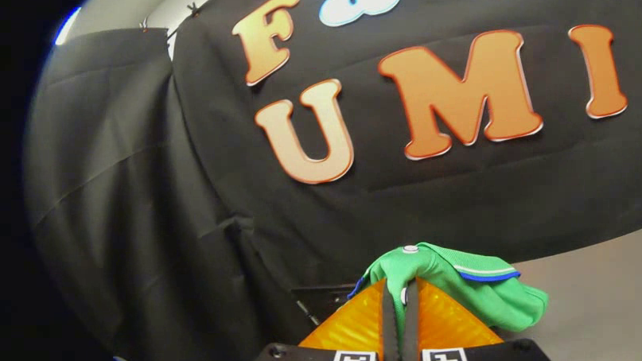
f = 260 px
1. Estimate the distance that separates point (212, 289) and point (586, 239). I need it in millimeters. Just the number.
1312
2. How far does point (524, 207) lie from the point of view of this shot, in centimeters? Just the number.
54.3
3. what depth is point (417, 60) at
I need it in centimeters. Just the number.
52.8
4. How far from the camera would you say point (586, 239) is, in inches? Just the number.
18.0
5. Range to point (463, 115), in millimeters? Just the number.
532
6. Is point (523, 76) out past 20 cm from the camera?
yes
